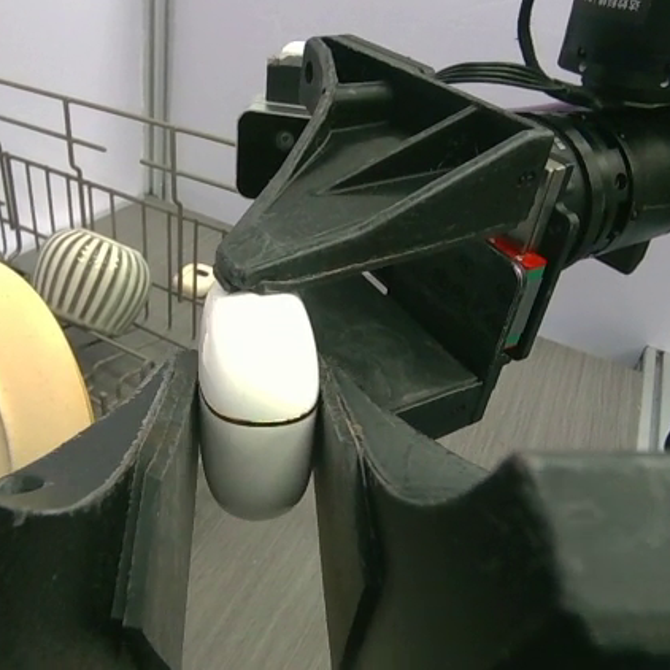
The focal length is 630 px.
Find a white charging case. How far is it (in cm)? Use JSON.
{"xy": [256, 402], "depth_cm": 11.5}
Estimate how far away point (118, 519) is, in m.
0.065
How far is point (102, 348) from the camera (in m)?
0.619
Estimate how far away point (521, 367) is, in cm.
67.1
